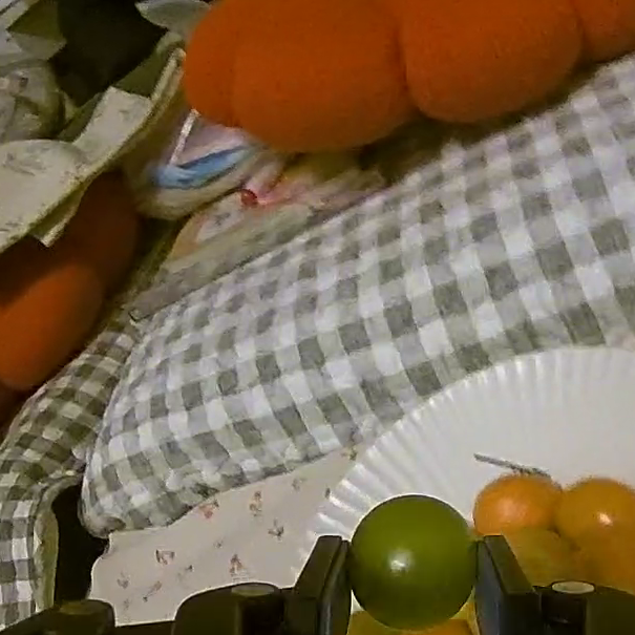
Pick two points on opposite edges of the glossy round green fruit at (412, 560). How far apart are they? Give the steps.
Physical size: about 2.5 cm
Endpoints: (407, 630), (417, 495)
Apparent size = sqrt((417 - 407)^2 + (630 - 495)^2) = 135 px
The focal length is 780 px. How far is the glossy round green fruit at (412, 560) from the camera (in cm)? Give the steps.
Distance = focal length * physical size / apparent size = 780 * 2.5 / 135 = 14.4 cm
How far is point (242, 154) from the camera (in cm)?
62.5
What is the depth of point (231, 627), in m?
0.087
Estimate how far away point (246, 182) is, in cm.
64.2
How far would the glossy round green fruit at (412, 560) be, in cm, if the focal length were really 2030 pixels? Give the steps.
Distance = focal length * physical size / apparent size = 2030 * 2.5 / 135 = 37.6 cm
